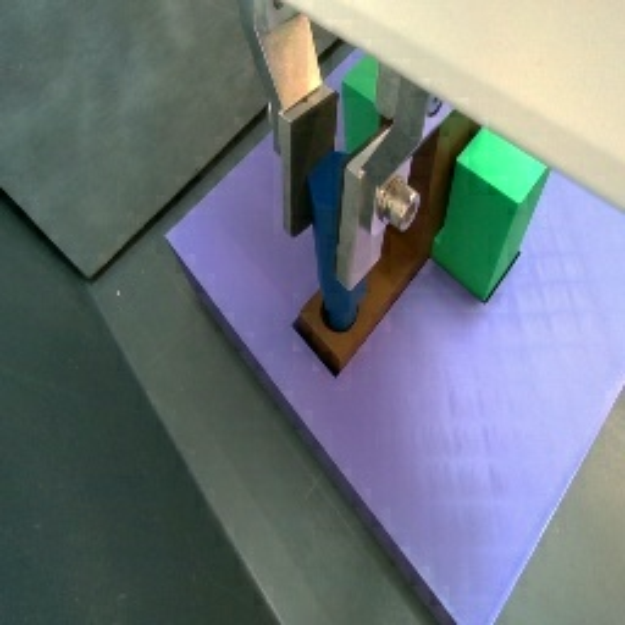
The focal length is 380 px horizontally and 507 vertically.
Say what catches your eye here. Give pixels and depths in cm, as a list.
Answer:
- board [487,465]: 16.7 cm

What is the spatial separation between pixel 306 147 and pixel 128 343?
0.671 ft

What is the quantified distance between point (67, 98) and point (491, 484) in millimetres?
339

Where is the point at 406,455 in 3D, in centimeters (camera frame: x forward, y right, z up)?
(17.4, 4.6, -4.8)

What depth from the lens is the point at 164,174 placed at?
0.322m

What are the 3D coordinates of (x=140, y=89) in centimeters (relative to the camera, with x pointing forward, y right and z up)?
(30.7, -13.4, 13.8)

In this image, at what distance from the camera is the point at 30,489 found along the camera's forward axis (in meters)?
0.141

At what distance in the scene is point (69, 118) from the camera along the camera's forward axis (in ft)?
0.948

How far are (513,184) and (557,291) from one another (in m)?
0.066

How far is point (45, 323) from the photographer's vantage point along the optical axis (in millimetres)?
225

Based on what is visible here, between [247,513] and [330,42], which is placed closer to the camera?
[247,513]

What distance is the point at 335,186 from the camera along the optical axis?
0.459 feet

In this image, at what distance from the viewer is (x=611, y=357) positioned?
177 mm

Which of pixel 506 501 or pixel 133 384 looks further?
pixel 133 384

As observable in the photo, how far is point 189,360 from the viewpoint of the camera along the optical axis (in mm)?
269

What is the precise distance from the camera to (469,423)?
0.573 ft

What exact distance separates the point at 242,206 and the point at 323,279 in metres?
0.099
